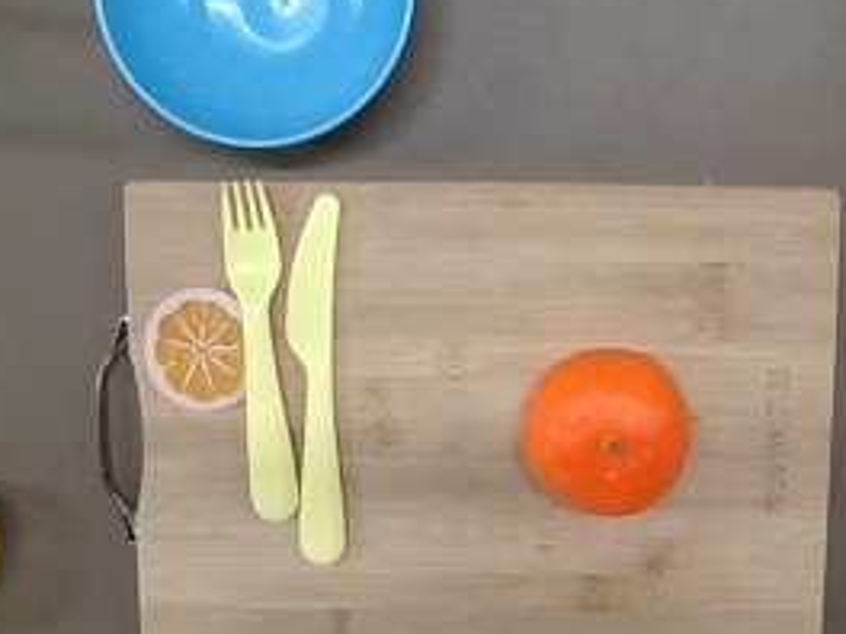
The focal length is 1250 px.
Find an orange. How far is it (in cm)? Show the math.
Position in the image: (604, 421)
Edges: (523, 432), (690, 432)
Span in the image = 690 - 523 = 167 px
Real span ~ 7.1 cm
Distance = focal length * real span / span in the image = 1250 * 7.1 / 167 = 53.1 cm
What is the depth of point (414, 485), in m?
0.586
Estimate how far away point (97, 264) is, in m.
0.582
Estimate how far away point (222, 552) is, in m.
0.590
